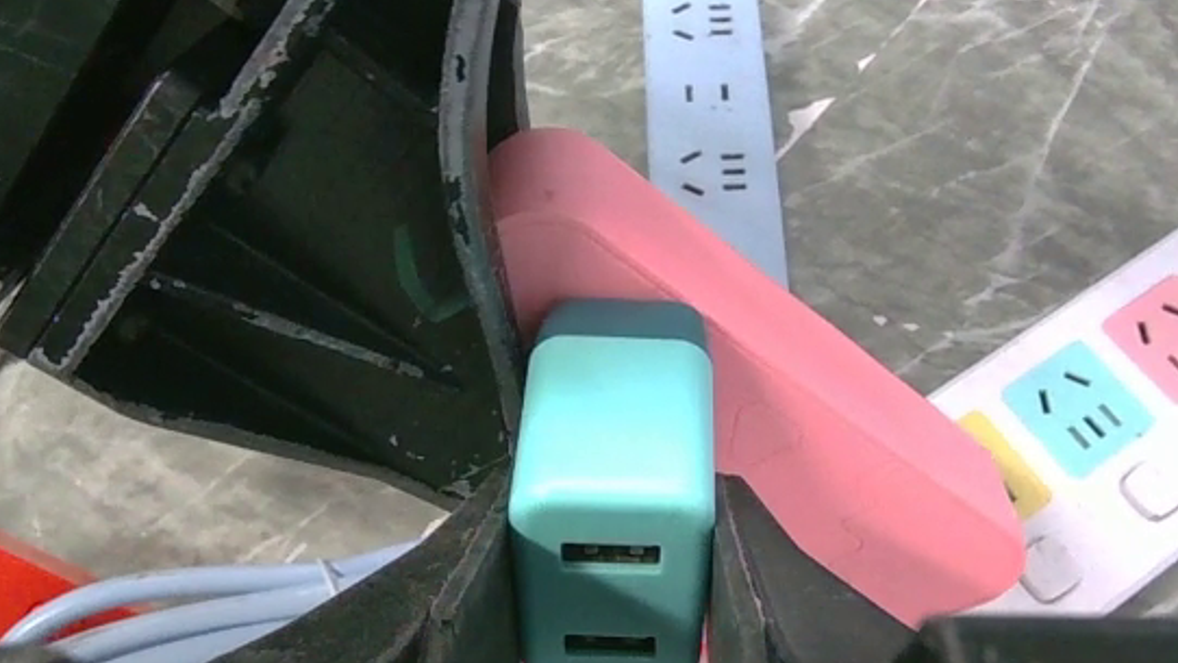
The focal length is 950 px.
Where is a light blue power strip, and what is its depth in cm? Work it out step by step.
Pixel: (703, 38)
Edges: (649, 134), (770, 121)
Size in the image = sqrt((770 - 649)^2 + (134 - 121)^2) = 122 px
True size: about 4.3 cm
Distance from the camera = focal length * true size / size in the image = 950 * 4.3 / 122 = 33.5 cm
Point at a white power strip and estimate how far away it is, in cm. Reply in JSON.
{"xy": [1170, 392], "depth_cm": 28.3}
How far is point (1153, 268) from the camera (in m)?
0.301
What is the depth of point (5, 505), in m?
0.307
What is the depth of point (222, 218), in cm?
12.7
